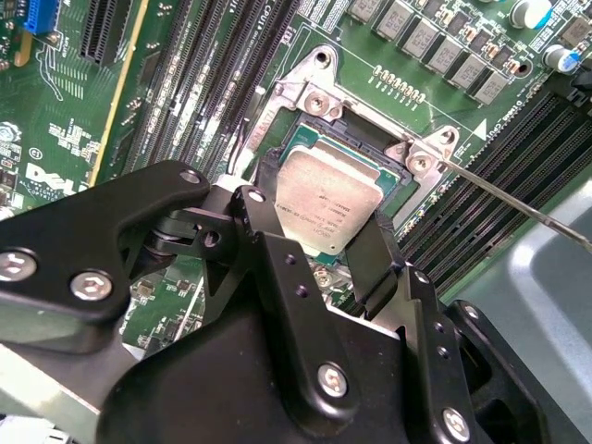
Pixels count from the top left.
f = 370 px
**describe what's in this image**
A black robotic gripper is reaching over a green circuit board, with its fingers around a processor at a metal-framed socket and memory slots on either side.

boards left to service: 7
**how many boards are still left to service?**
There are 7 boards left to service.

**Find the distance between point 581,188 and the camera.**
6.0 inches

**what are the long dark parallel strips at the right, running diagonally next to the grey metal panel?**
memory (DIMM) slots

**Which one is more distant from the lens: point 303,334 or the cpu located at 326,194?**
The cpu located at 326,194

